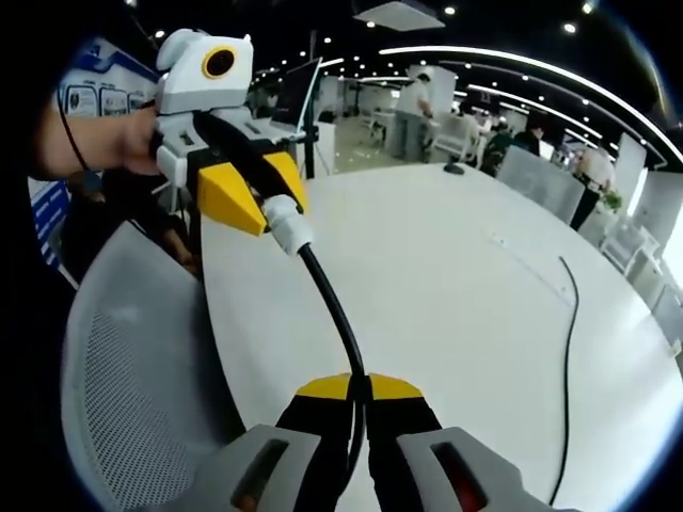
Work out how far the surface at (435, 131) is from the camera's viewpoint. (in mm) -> Close to 2608 millimeters.
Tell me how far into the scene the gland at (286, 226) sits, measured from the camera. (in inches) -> About 4.2 inches.
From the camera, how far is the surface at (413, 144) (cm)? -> Approximately 308.2 centimeters.
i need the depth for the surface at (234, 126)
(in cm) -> Estimated at 12.9 centimeters.
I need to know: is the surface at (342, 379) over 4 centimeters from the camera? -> Yep.
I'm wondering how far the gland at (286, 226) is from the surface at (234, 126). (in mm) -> It comes to 105 millimeters.
